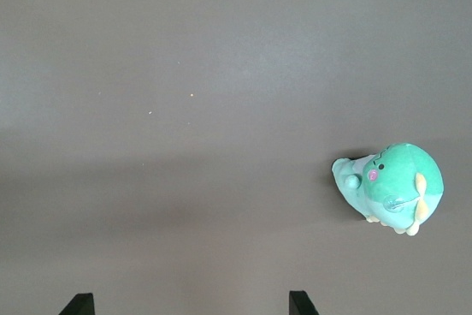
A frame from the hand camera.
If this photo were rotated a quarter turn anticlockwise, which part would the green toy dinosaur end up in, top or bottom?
top
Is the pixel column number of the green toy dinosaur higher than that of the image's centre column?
yes
